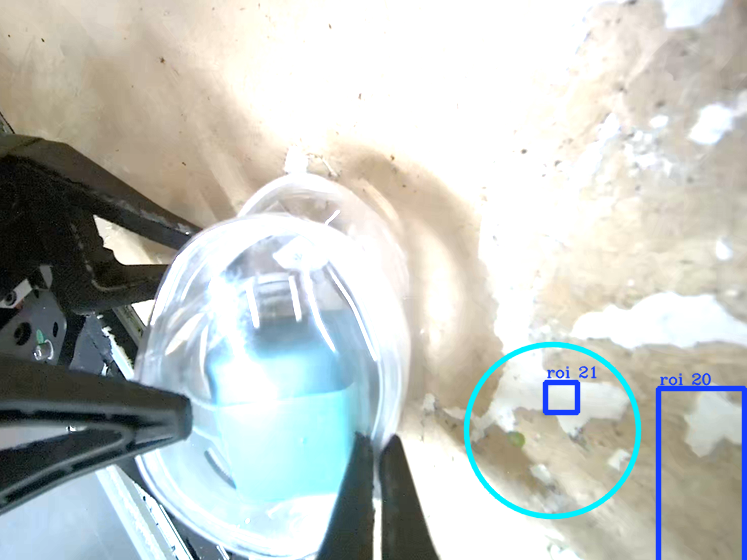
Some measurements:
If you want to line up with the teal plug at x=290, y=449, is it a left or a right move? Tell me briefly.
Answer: Easy: left.
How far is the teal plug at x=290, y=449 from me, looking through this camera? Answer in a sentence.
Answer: The depth is 9.3 centimeters.
